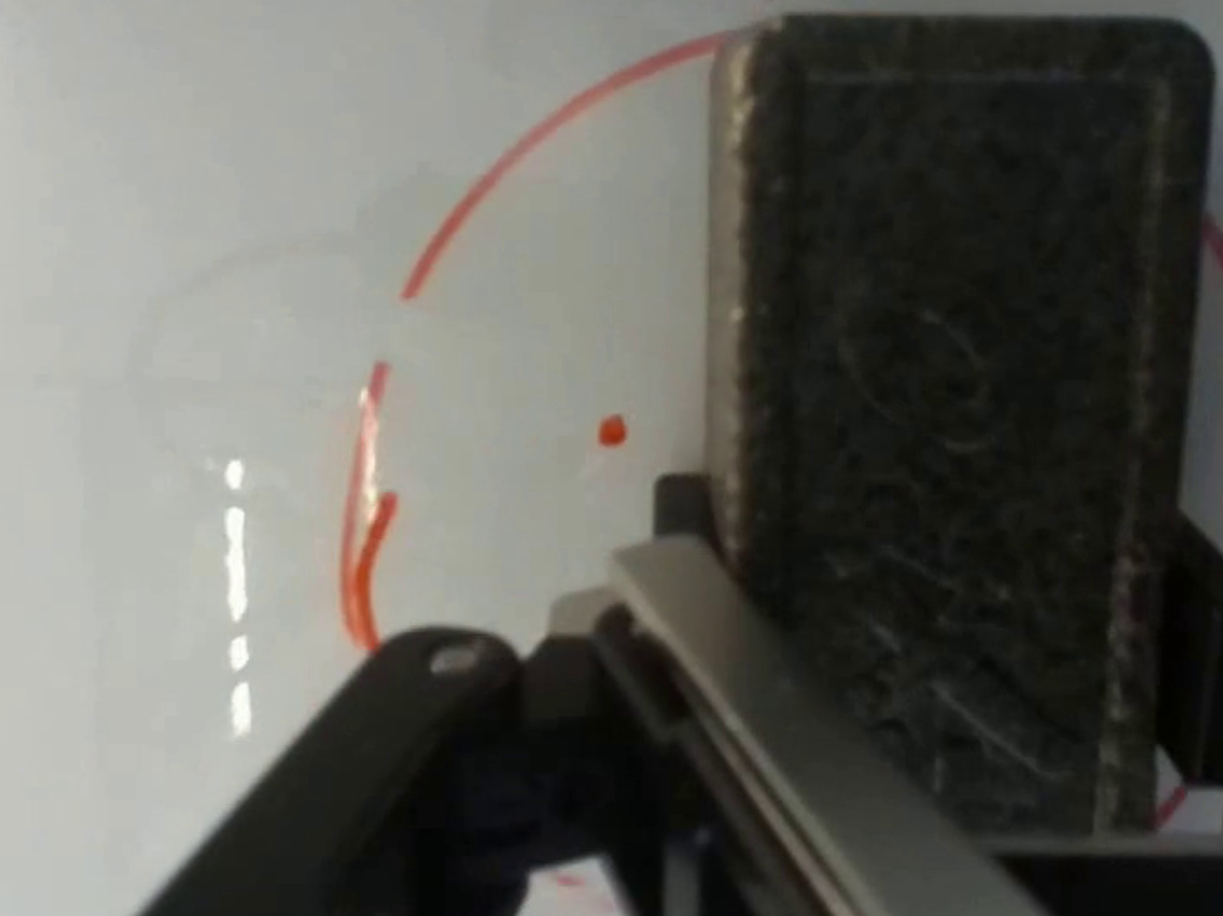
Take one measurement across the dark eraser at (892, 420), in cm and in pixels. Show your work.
Physical size ≈ 5.0 cm
Edge pixels: (708, 417), (1182, 427)
Size in the image = √((1182 − 708)² + (427 − 417)²) = 474 px
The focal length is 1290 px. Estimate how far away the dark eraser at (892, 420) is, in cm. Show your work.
Depth = focal length × physical size ÷ size in the image = 1290 × 5.0 ÷ 474 = 13.6 cm
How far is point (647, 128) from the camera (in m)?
0.163
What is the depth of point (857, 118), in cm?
12.9
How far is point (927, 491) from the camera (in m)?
0.135
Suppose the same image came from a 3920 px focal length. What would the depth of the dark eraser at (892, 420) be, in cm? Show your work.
Depth = focal length × physical size ÷ size in the image = 3920 × 5.0 ÷ 474 = 41.4 cm
